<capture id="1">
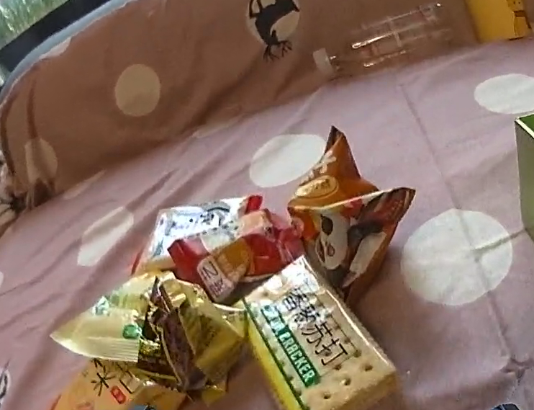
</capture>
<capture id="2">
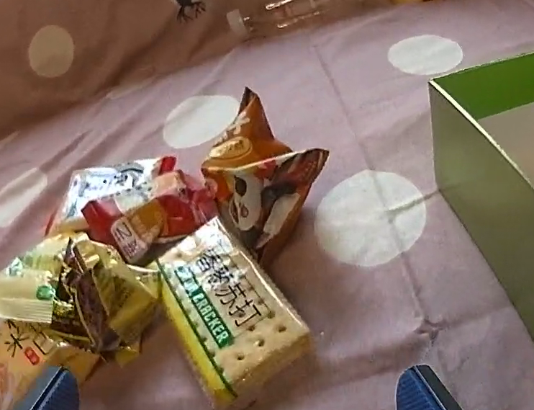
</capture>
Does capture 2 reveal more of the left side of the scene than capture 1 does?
no
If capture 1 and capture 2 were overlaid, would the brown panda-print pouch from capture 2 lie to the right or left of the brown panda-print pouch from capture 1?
left
